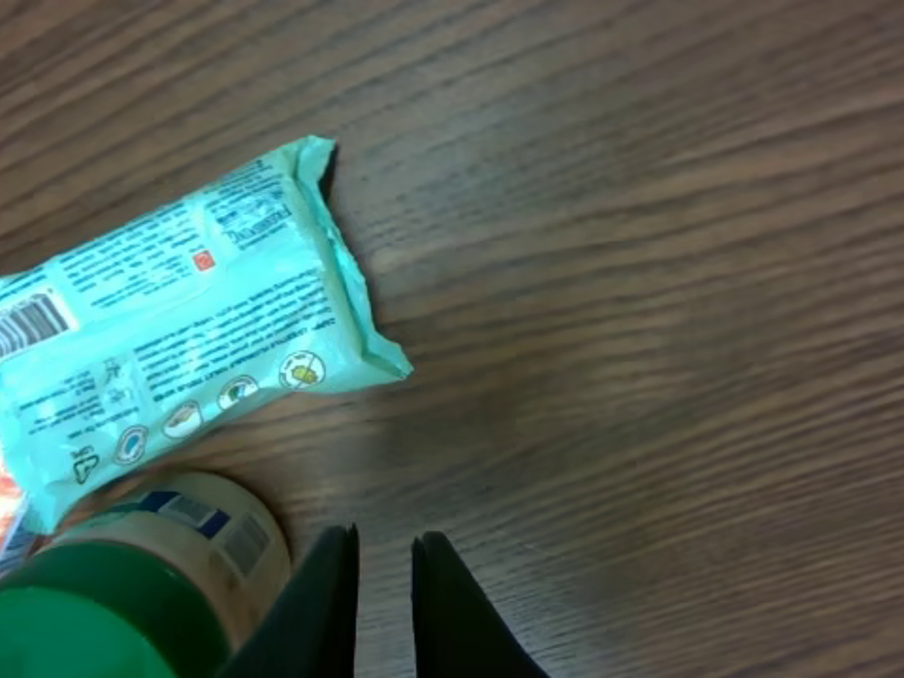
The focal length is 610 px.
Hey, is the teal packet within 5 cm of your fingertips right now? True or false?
False
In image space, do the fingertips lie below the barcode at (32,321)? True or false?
True
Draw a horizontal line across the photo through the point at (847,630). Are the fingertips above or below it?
Above
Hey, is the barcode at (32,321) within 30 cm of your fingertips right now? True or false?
True
